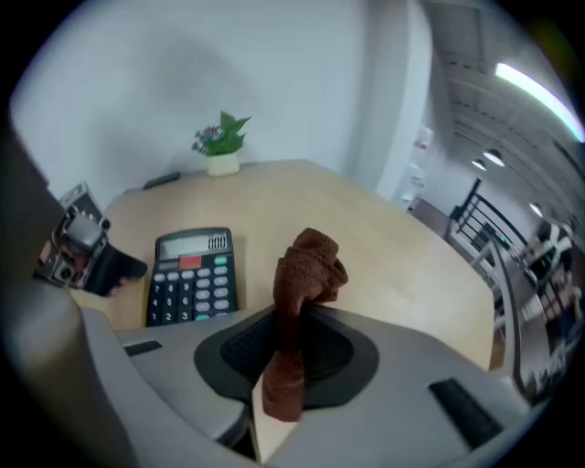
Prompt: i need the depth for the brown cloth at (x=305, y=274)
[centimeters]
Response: roughly 9.4 cm

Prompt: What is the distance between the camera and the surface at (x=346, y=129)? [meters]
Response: roughly 0.777 m

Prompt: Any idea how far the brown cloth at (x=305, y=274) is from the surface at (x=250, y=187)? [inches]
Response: roughly 15.6 in

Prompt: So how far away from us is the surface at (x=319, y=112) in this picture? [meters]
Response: roughly 0.620 m

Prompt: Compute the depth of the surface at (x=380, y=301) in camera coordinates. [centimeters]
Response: roughly 16.3 cm

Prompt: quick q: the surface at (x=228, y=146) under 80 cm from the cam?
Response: yes

